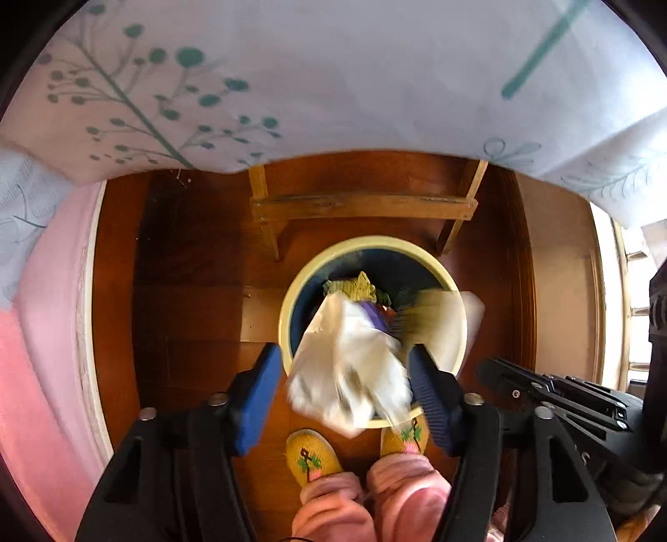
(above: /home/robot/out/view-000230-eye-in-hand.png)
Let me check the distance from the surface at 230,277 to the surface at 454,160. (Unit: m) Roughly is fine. 0.65
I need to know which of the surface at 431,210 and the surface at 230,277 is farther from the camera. surface at 230,277
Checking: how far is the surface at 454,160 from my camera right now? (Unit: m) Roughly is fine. 0.62
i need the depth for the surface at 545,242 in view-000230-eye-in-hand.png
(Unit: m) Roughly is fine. 0.48
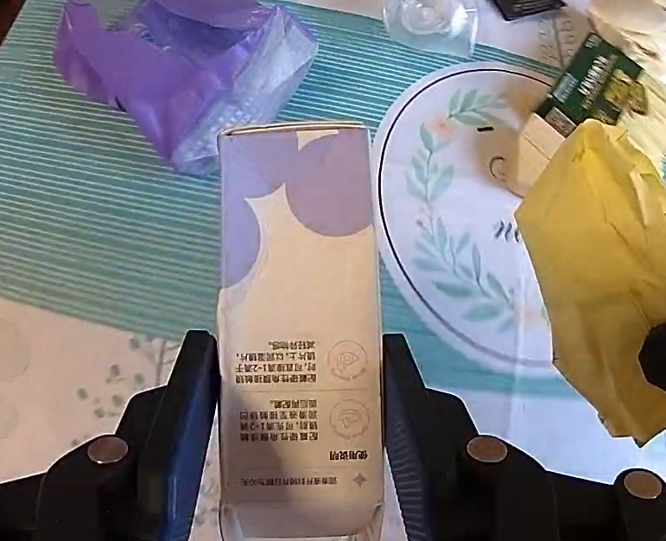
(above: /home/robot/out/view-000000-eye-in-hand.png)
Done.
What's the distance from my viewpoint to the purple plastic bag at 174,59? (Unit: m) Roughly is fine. 0.23
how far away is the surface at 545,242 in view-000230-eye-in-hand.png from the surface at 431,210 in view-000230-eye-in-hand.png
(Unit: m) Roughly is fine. 0.35
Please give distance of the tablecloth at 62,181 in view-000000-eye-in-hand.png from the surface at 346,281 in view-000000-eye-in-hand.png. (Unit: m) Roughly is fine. 0.22
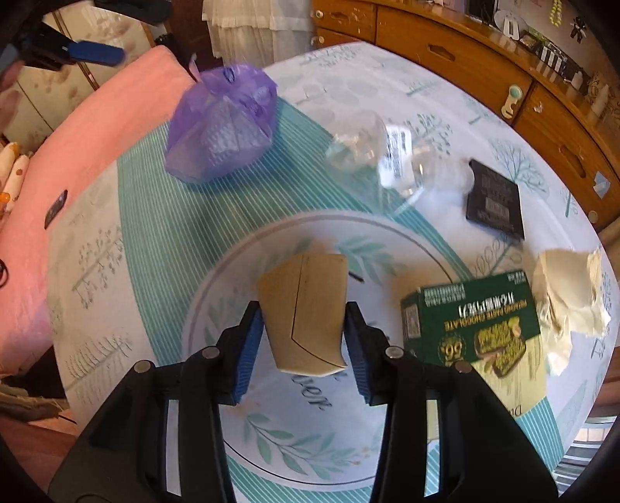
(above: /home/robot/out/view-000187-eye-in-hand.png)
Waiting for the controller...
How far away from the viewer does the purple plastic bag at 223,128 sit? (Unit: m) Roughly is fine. 0.17
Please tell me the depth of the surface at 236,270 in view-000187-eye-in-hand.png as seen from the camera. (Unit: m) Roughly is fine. 0.17
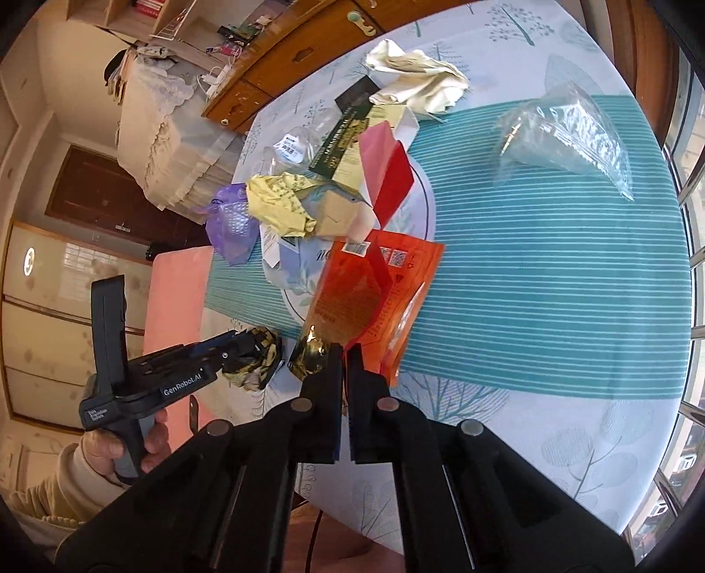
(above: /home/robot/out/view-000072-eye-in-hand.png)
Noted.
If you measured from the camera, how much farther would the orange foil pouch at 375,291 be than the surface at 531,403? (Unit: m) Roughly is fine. 0.08
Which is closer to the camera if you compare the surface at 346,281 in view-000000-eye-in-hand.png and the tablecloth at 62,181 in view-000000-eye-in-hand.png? surface at 346,281 in view-000000-eye-in-hand.png
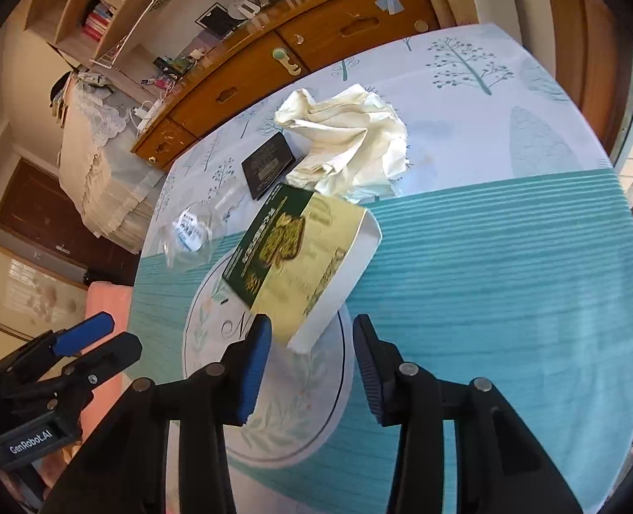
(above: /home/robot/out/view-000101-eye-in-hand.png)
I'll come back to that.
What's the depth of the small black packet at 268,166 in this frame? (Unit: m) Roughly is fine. 0.26
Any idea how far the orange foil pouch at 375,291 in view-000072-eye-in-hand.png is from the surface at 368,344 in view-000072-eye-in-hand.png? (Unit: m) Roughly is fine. 0.04
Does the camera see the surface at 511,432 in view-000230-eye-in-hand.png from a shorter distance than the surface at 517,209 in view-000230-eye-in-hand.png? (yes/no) yes
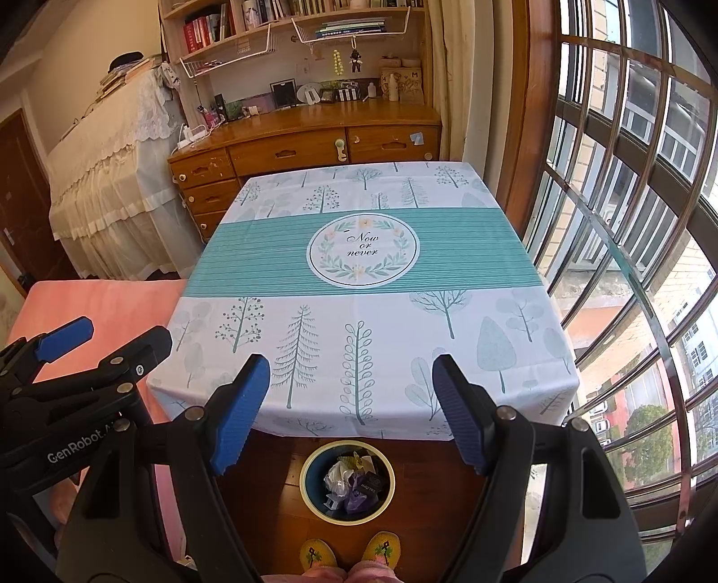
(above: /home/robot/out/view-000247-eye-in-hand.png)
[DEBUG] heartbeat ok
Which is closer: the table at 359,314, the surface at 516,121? table at 359,314
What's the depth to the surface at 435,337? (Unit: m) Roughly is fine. 0.39
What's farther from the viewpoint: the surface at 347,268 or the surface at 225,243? surface at 225,243
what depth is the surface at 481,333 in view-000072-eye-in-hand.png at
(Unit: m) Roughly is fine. 0.16
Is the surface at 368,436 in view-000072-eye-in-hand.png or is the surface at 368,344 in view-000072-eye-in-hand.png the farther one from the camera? surface at 368,344 in view-000072-eye-in-hand.png
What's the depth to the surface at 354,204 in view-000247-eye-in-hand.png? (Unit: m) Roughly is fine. 0.65
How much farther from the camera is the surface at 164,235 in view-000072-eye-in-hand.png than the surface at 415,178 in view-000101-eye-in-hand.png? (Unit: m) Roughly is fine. 2.84
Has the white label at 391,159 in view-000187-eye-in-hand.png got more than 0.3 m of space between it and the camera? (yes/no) no
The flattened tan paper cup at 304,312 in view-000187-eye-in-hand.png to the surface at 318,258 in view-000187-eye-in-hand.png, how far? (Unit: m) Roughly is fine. 0.03
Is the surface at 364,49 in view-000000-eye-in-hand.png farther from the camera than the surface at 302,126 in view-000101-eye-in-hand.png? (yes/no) yes
